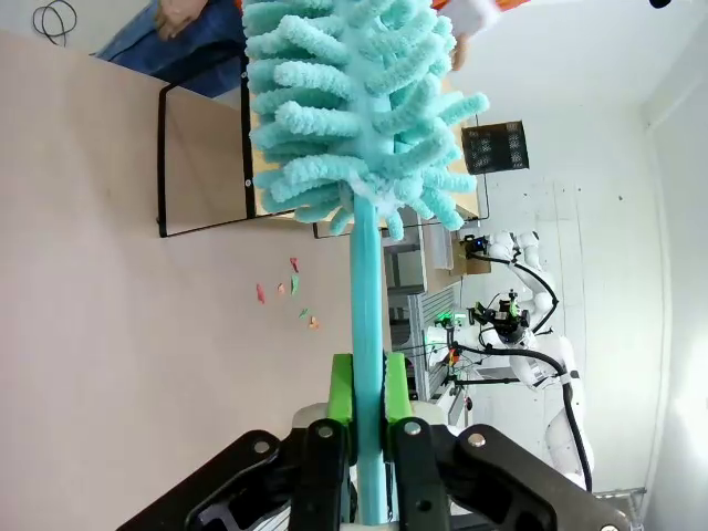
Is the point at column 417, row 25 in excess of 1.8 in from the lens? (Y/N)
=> Y
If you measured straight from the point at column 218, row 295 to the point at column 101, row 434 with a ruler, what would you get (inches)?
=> 11 in
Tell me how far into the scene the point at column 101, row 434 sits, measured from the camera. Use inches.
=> 14 in
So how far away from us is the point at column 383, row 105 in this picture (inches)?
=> 4 in
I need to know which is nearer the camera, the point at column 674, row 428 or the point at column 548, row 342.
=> the point at column 548, row 342
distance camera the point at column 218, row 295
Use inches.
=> 23 in
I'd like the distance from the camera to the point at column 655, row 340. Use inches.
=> 125 in
